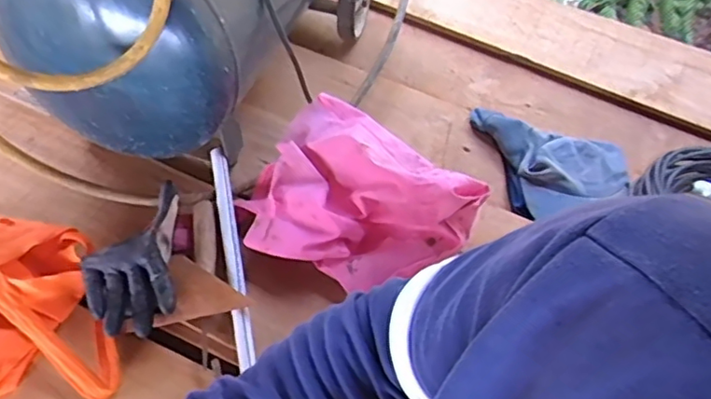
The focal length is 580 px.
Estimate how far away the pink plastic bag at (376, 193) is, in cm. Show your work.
Edges: (276, 145), (458, 251)
Physical span ~ 26.5 cm
Apparent span = sqrt((458 - 276)**2 + (251 - 145)**2) = 211 px
Distance = focal length * physical span / apparent span = 580 * 26.5 / 211 = 72.8 cm
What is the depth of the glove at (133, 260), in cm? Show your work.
Edges: (169, 180), (109, 334)
Physical span ~ 20.0 cm
Apparent span = sqrt((169 - 109)**2 + (334 - 180)**2) = 165 px
Distance = focal length * physical span / apparent span = 580 * 20.0 / 165 = 70.3 cm
